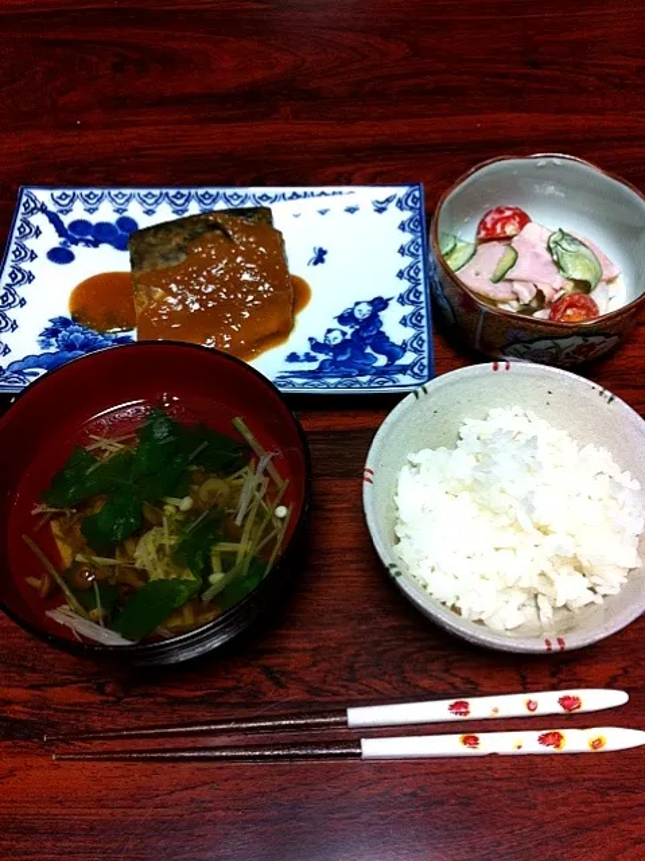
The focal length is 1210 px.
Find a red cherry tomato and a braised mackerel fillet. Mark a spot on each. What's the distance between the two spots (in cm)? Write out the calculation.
Red cherry tomato: pixel (501, 223), depth ≈ 57.0 cm
Braised mackerel fillet: pixel (213, 281), depth ≈ 56.6 cm
Gap in the image plane ≈ 13.8 cm
Depth gap = 57.0 − 56.6 = 0.4 cm
Straight-line distance = √(gap in the image plane² + depth gap²) = √(13.8² + 0.4²) = 13.8 cm
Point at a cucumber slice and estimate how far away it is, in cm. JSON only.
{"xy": [574, 258], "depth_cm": 55.7}
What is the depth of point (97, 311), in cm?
57.1
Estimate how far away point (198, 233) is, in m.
0.574
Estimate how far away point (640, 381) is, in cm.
54.1
